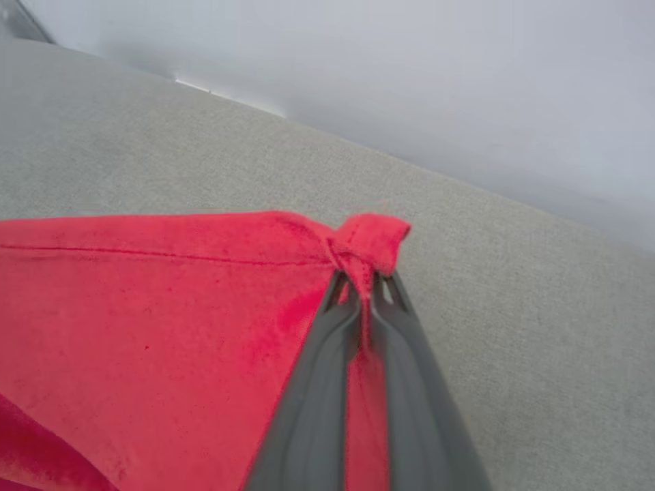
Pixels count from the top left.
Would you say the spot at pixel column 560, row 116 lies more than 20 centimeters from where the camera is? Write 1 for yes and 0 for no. 1
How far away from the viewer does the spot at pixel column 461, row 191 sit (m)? about 0.338 meters
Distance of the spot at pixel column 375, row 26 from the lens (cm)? about 40.4 centimeters
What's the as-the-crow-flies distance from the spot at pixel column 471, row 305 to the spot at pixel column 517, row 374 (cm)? about 6.2 centimeters
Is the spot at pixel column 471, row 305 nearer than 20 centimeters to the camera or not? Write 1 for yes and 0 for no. 0
